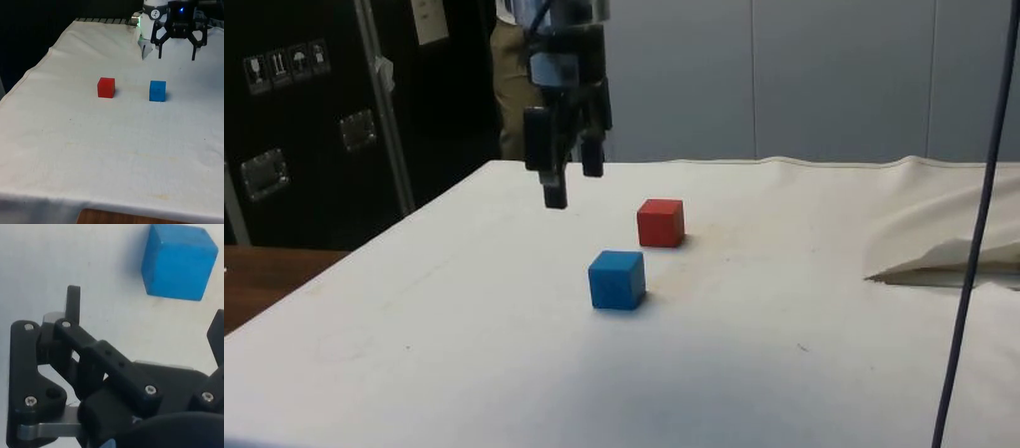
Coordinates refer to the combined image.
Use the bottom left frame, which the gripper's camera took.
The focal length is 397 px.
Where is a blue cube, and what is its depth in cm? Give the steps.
Location: (178, 260)
Endpoints: (173, 298), (185, 225)
Span in the image = √((185 - 173)² + (298 - 225)²) = 74 px
Physical span ≈ 6.7 cm
Distance = focal length × physical span / span in the image = 397 × 6.7 / 74 = 35.9 cm
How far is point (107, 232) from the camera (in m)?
0.367
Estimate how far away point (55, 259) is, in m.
0.381
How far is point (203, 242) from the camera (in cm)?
33.3
